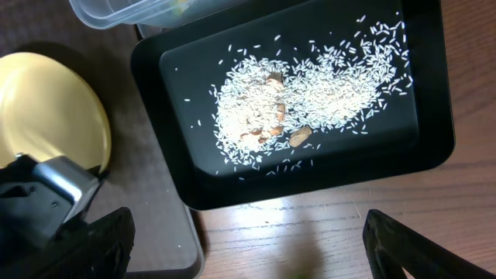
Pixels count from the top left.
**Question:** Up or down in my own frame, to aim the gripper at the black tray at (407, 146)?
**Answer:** down

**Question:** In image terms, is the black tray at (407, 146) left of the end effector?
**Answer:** no

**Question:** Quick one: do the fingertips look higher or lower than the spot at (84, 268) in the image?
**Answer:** higher

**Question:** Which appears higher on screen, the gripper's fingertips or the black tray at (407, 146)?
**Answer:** the black tray at (407, 146)

